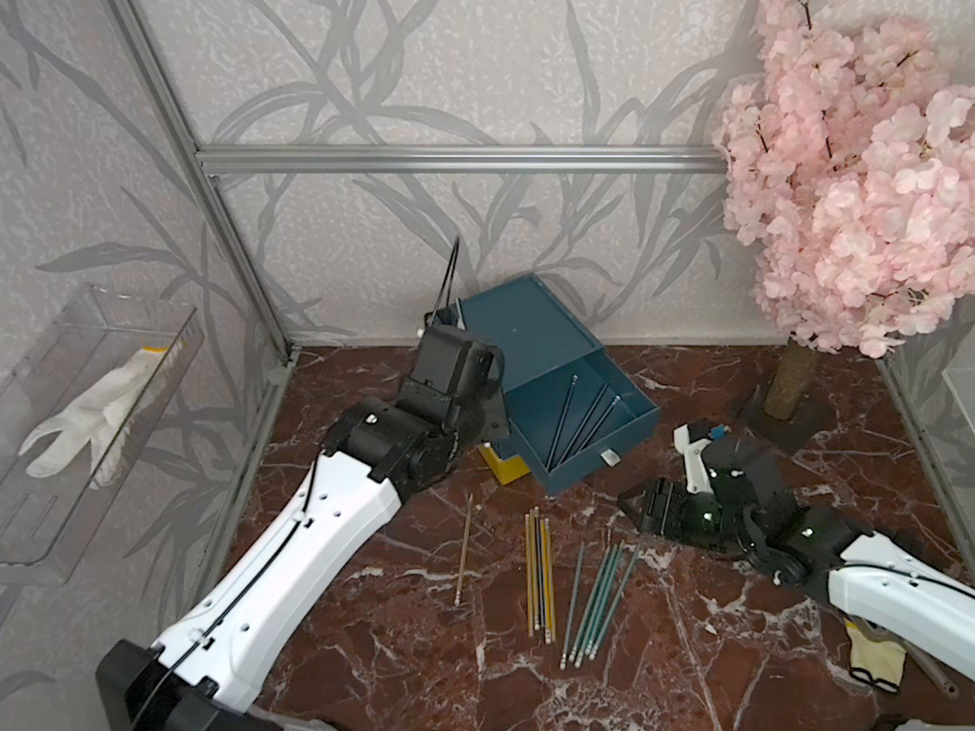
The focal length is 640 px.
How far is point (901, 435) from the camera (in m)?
1.107
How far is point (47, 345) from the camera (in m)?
0.700
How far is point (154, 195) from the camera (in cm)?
89.8
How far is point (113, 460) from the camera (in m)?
0.645
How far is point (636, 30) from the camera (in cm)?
84.9
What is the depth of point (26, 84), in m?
0.684
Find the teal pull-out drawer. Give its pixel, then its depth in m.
(572, 418), 0.925 m
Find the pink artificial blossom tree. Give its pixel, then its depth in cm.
(872, 185), 62.2 cm
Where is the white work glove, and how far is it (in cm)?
(102, 418), 64.8 cm
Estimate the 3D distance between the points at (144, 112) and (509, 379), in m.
0.618
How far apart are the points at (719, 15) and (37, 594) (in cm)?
107.3
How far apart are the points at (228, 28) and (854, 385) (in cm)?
113.5
